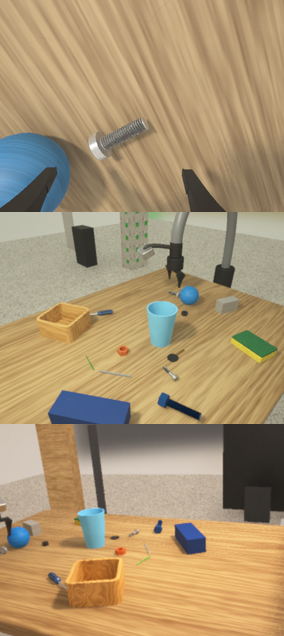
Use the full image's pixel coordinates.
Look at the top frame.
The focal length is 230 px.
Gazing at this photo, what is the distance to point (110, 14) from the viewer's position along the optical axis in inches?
6.00

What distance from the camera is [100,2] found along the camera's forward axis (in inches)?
5.86

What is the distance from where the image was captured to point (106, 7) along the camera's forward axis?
150 mm

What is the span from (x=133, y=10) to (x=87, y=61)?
5.0 centimetres

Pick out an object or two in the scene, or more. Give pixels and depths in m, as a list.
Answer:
- bolt (115, 138): 0.180 m
- ball (15, 173): 0.144 m

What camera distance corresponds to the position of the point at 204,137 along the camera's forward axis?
0.657 feet

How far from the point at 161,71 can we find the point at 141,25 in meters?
0.037

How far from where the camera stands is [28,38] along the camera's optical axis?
15.9cm

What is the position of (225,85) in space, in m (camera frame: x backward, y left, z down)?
(-0.178, -0.066, -0.017)

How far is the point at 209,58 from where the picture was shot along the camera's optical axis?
6.61 inches

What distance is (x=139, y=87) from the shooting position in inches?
6.98

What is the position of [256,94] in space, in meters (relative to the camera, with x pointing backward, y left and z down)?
(-0.182, -0.092, -0.009)

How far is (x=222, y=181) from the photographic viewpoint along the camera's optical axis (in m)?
0.224
